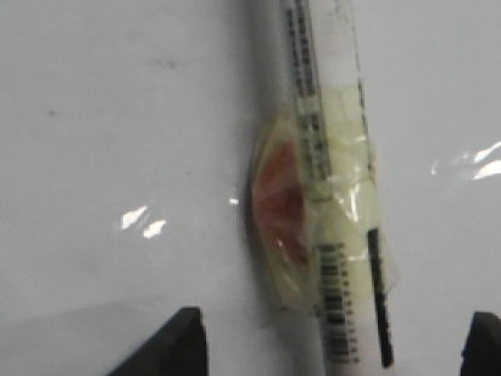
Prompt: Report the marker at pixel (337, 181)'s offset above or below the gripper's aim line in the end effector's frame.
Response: up 1.2 inches

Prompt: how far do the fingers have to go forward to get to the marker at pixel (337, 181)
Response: roughly 0.5 inches

